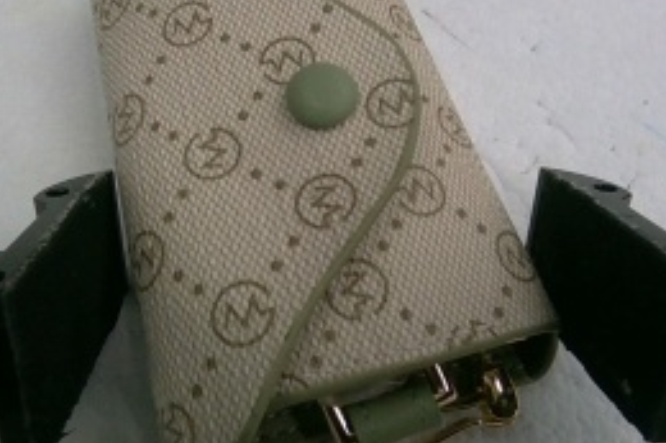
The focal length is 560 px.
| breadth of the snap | 1.0 cm |
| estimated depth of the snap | 7.5 cm |
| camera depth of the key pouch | 7.3 cm |
